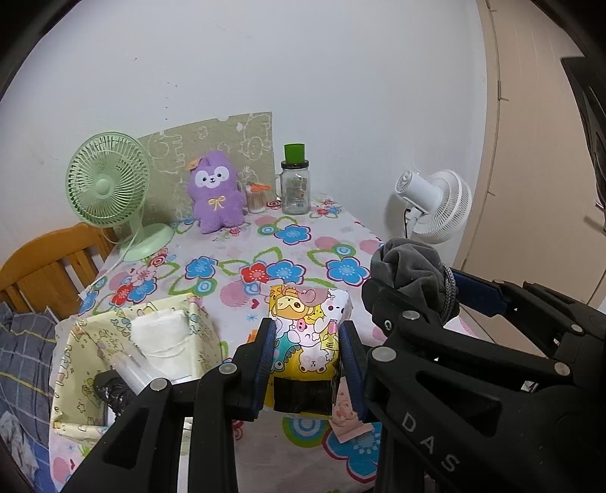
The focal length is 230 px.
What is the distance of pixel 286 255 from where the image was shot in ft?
1.533

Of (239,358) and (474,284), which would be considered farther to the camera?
(474,284)

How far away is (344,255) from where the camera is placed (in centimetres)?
46.2

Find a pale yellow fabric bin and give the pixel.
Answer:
[114, 360]

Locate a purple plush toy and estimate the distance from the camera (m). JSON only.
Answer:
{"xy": [216, 192], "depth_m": 0.535}

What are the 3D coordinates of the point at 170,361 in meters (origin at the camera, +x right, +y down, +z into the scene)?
(-0.156, 0.112, 0.221)

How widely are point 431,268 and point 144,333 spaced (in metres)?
0.271

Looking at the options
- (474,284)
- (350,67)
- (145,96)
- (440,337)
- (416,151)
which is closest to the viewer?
(440,337)

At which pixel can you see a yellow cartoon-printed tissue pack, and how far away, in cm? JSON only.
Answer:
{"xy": [305, 334], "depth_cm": 12.1}

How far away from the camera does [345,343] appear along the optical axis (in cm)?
9.9

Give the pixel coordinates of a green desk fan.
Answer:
[108,190]

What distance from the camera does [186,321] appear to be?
0.224 meters

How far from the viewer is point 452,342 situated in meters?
0.062

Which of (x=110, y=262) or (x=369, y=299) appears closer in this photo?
(x=369, y=299)

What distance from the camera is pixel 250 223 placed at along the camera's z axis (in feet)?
1.946

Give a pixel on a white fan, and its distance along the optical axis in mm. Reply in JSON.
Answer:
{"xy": [436, 205], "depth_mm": 705}

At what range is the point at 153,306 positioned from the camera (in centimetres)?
22.6

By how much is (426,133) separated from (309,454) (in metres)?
1.044

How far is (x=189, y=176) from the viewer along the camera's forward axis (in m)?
0.542

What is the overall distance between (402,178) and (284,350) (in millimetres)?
787

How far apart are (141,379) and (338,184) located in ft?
2.523

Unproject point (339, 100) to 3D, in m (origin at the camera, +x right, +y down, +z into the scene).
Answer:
(0.107, -0.519, 0.599)
